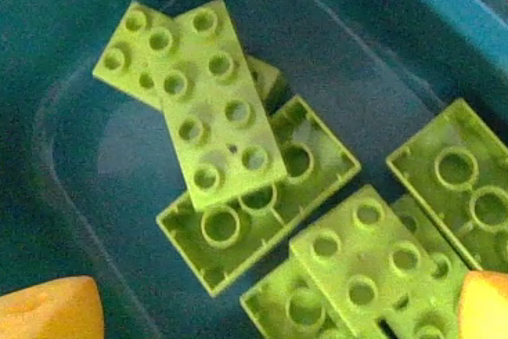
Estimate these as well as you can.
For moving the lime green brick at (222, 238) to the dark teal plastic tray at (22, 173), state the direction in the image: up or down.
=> up
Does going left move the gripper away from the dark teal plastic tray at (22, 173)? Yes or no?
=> No
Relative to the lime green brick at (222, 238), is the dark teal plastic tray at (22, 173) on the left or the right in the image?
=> left
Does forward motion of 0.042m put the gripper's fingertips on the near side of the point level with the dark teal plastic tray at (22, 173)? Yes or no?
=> Yes
